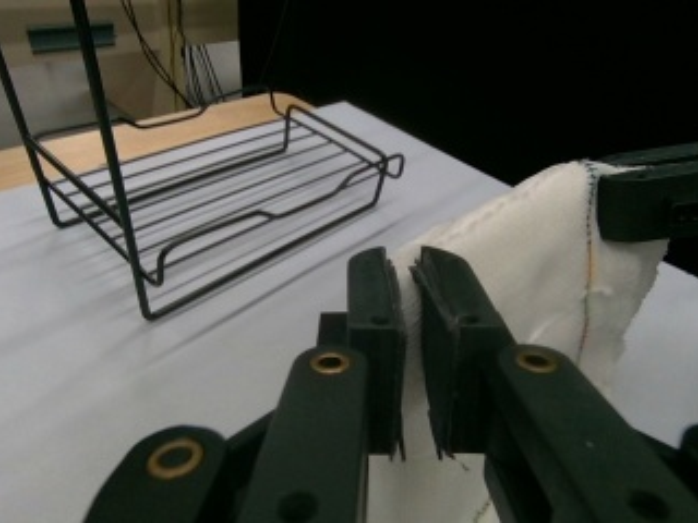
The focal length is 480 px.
Operator: What distance separates pixel column 125, row 86 from the camera? Use m.
Robot: approximately 1.66 m
Operator: What distance separates pixel column 243, row 288 from the camera? Use m.
Robot: approximately 0.29 m
Operator: What distance separates pixel column 686, row 173 from the camera? Use m.
Robot: approximately 0.15 m
Operator: What distance separates pixel column 158, row 64 from the camera? Use m.
Robot: approximately 1.43 m
Operator: What distance separates pixel column 1, row 96 from the camera? Use m.
Robot: approximately 1.68 m
